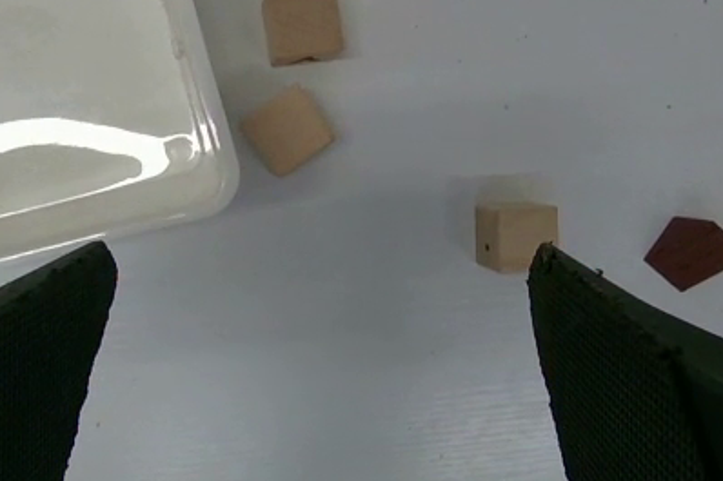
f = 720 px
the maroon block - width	3.4 centimeters
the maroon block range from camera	35.6 centimeters
